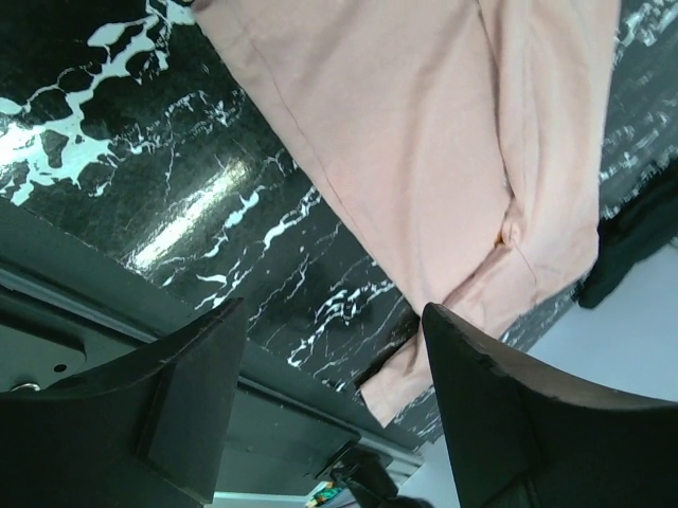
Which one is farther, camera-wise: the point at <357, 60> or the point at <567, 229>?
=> the point at <567, 229>
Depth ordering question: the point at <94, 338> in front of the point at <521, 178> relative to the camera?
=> yes
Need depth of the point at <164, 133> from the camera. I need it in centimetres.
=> ~20.7 cm
